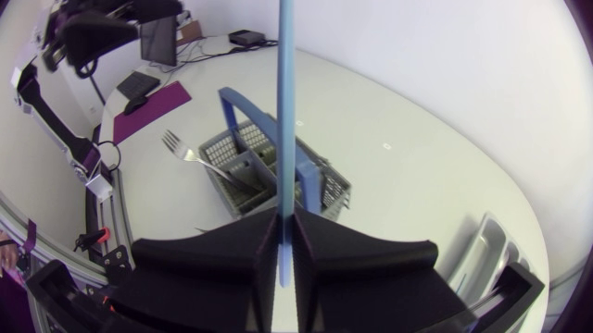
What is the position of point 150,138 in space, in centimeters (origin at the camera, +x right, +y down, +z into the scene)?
(-43.5, -5.6, 56.5)

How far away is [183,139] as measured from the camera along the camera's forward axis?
546 mm

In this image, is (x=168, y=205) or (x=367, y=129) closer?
(x=168, y=205)

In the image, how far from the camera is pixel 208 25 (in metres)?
1.595

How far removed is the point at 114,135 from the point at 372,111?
910 mm

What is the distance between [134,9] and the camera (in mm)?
107

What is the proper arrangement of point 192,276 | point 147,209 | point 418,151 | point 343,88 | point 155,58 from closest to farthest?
point 192,276 < point 147,209 < point 418,151 < point 343,88 < point 155,58

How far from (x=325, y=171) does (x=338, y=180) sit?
0.027 meters

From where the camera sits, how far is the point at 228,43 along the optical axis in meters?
1.117

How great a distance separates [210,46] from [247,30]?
250 mm

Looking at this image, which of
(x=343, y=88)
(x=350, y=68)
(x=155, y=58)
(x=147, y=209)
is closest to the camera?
(x=147, y=209)

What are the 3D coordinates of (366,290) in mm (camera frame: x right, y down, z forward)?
(17, 30, 37)

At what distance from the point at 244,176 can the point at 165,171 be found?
10.17 inches

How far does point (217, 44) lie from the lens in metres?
1.131

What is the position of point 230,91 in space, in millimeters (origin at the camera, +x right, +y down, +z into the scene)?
(-82, -93, 283)

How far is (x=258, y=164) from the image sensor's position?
13.00 inches

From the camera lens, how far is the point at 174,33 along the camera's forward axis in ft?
2.392

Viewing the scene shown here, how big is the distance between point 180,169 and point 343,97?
51.5 centimetres

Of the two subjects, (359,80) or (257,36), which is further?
(257,36)

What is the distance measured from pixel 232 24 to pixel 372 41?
3.678 ft

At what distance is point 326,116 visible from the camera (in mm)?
570

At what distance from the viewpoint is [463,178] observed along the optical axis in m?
0.394

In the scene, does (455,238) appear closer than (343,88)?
Yes
